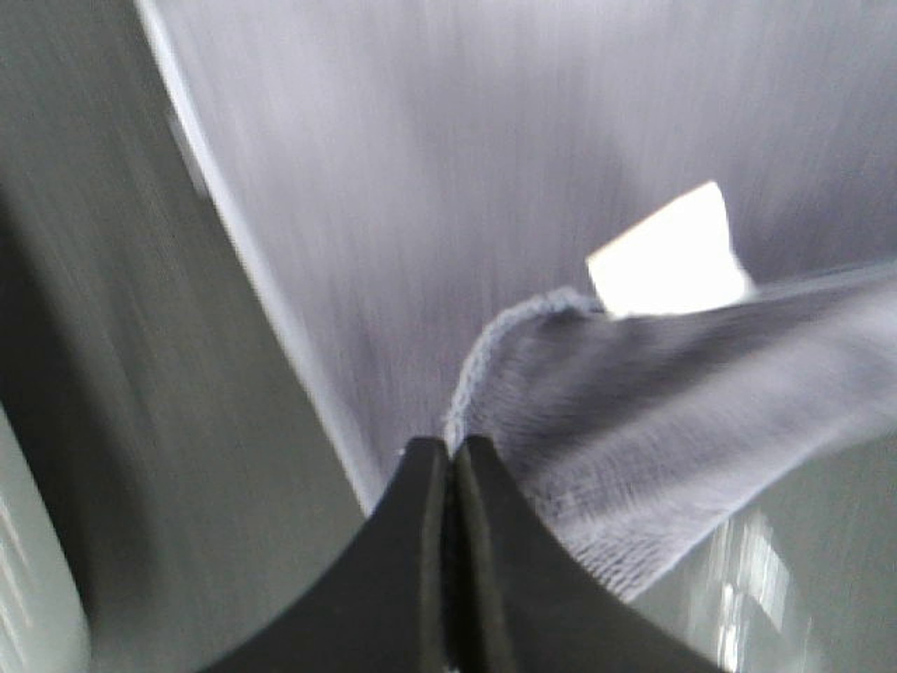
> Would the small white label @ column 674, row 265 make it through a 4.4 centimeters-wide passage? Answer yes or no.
No
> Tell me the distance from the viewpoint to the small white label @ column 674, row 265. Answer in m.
0.282 meters
